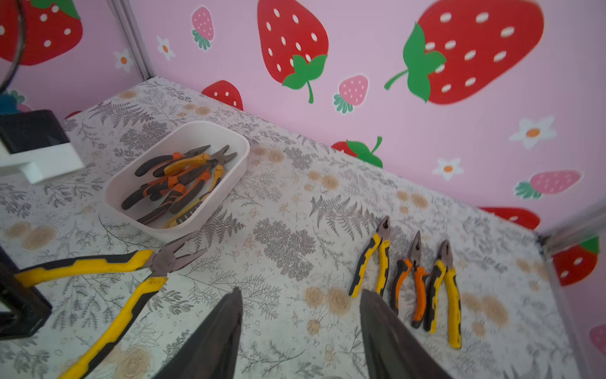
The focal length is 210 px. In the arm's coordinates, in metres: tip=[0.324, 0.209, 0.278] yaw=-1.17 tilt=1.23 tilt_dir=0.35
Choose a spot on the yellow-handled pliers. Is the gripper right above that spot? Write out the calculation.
Yellow-handled pliers: pixel (163, 262)
Spot straight below the gripper: (272, 370)
Offset right in the image ~ -0.116 m
Offset up in the image ~ 0.059 m
Image right, in the arm's axes = (cos(yaw), sin(yaw)) = (cos(-1.17), sin(-1.17)) = (0.390, -0.921)
Image up, in the arm's axes = (-sin(yaw), cos(yaw)) = (0.921, 0.390)
Move = offset right * image right + offset up * image up = -0.116 * (0.390, -0.921) + 0.059 * (0.921, 0.390) = (0.009, 0.130) m
New position = tip + move = (0.324, 0.209) + (0.009, 0.130) = (0.333, 0.339) m
Length of the move = sqrt(0.009**2 + 0.130**2) = 0.130 m
Lined up (within 0.02 m)? 0.130 >= 0.02, so no
